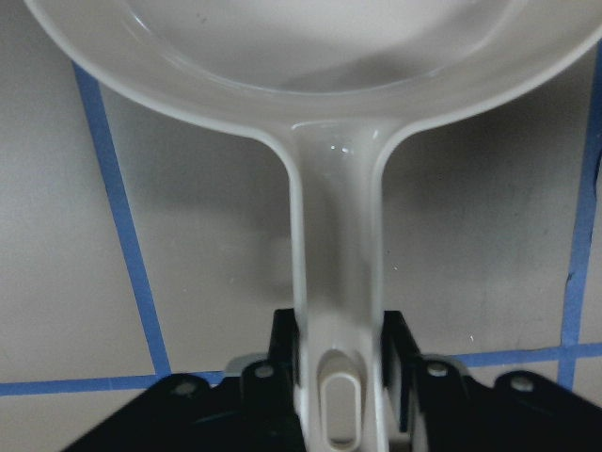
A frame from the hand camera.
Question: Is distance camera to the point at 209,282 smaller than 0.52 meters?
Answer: yes

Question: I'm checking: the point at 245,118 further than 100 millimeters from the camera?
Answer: yes

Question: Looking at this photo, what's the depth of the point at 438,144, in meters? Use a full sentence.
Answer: The point at 438,144 appears at a camera distance of 0.213 meters.

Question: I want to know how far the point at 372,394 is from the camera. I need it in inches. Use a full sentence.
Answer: The point at 372,394 appears at a camera distance of 6.2 inches.

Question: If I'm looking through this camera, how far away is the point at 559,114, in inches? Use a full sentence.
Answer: The point at 559,114 is at a depth of 8.1 inches.

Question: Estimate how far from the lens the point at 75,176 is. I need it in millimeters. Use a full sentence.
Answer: The z-distance from the camera to the point at 75,176 is 221 millimeters.

